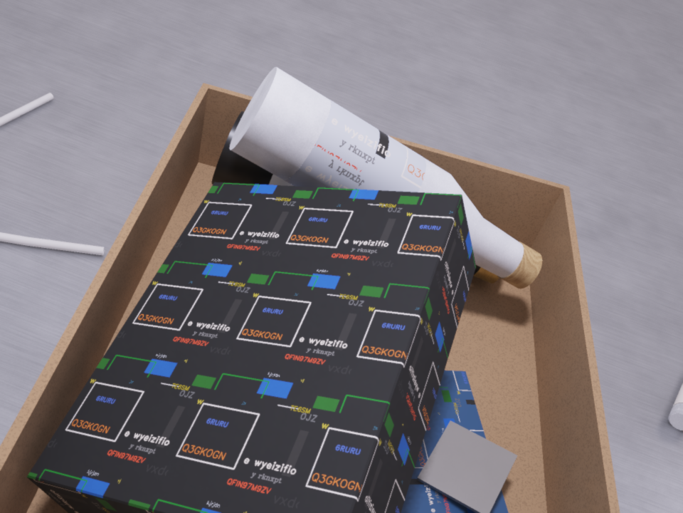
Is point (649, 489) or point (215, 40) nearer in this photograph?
point (649, 489)

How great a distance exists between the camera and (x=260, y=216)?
1.417 feet

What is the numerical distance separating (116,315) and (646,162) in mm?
598

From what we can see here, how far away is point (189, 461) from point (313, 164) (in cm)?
20.7

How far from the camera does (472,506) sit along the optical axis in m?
0.433

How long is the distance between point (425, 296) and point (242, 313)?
0.094 meters

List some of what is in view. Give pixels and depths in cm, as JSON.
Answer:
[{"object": "tile", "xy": [467, 468], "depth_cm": 44.9}]

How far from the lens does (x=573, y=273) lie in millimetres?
525

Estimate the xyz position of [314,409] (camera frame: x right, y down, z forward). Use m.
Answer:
(-0.012, 0.067, 0.332)

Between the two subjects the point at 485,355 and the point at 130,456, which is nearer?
the point at 130,456

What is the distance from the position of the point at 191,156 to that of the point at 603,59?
0.635 metres

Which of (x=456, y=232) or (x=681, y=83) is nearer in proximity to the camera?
(x=456, y=232)

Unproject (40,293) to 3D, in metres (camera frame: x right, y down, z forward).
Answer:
(-0.198, 0.024, 0.495)

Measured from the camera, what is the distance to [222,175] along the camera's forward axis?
0.550 meters

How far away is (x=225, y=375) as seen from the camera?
0.358 metres

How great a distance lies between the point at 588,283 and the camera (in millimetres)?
639

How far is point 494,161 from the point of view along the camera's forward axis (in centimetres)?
74.3

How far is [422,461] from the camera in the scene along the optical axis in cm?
45.6
